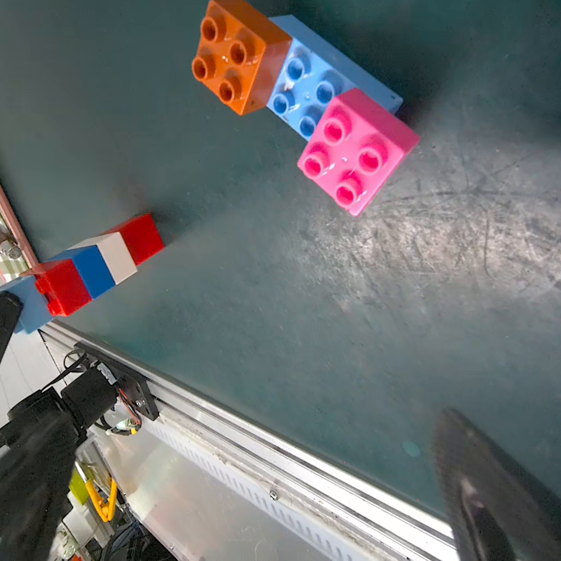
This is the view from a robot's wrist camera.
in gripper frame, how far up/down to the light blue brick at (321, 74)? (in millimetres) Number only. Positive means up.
73

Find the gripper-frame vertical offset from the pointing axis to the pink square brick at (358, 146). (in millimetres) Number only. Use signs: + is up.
52

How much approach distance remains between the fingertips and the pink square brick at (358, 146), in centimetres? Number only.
7.1

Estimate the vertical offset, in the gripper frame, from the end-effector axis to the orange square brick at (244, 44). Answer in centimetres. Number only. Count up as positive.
8.3

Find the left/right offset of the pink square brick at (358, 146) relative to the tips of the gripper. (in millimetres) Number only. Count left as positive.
-42

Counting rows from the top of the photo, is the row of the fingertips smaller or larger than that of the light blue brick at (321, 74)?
larger

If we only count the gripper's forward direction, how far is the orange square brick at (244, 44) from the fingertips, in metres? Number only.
0.097

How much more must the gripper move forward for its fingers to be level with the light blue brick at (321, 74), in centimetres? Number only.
10.1

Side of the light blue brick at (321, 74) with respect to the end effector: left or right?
right

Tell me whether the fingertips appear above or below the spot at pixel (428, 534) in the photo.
above

